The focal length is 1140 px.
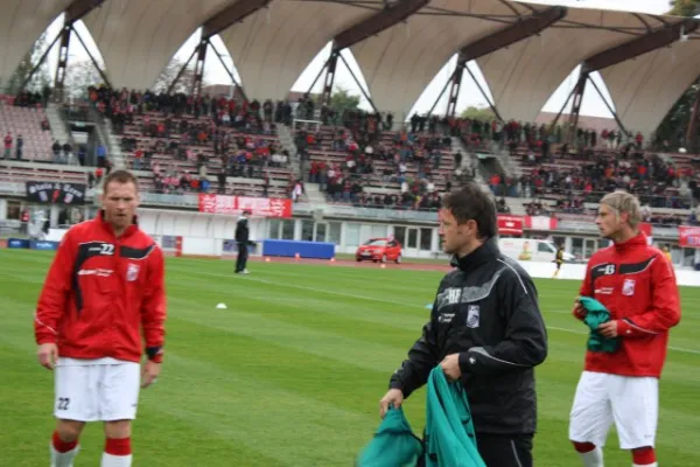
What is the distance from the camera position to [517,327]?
5.21 meters

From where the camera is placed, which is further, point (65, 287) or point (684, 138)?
point (684, 138)

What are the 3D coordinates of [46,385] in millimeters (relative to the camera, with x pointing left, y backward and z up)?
(2986, -11211, -1496)

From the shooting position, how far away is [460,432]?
16.7ft

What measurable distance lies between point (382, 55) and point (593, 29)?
12466 millimetres

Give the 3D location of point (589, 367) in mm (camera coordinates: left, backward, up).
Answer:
(-1565, -7445, -872)

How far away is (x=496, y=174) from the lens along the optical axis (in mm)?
69188

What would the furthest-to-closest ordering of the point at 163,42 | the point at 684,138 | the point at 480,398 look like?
1. the point at 684,138
2. the point at 163,42
3. the point at 480,398

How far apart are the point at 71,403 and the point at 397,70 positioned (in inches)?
2538

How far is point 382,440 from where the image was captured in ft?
17.2

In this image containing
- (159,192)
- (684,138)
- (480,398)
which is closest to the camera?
(480,398)

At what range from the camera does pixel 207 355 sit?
46.2 feet

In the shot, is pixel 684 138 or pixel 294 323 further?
pixel 684 138

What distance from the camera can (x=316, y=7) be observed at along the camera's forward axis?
206 feet

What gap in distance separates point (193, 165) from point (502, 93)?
23.3m

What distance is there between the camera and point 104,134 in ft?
195

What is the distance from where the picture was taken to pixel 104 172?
54062mm

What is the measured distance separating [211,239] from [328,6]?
773 inches

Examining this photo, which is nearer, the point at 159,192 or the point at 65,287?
the point at 65,287

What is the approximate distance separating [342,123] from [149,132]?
13.3 meters

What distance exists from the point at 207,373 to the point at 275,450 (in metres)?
3.98

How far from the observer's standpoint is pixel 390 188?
208 ft

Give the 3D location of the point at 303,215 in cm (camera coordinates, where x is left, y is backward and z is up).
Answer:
(234, -5797, 92)
